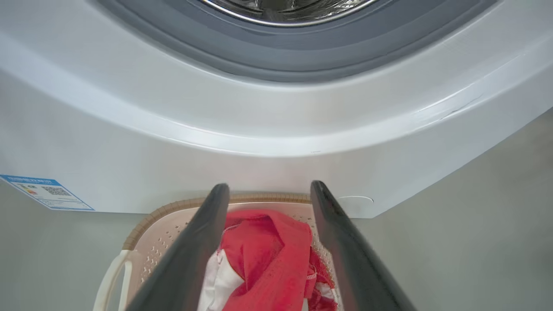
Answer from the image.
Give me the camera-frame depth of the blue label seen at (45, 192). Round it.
22 cm
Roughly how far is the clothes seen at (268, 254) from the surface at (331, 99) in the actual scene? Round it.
17 cm
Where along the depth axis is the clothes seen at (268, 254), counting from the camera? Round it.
22 cm
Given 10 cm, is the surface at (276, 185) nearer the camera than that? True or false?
false
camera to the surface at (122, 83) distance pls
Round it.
14 cm
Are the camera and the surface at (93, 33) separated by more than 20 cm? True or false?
false
